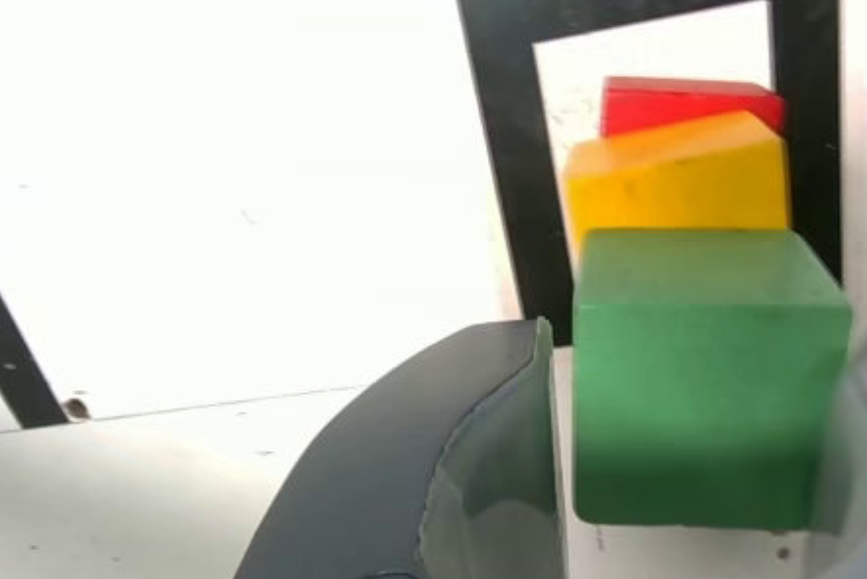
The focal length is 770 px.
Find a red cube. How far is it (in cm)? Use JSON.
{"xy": [689, 105], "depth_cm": 17.2}
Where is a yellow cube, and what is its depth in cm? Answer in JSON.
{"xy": [677, 173], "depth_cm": 14.4}
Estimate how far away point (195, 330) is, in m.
0.251
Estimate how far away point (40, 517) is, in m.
0.294
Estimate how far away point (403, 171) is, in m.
0.222
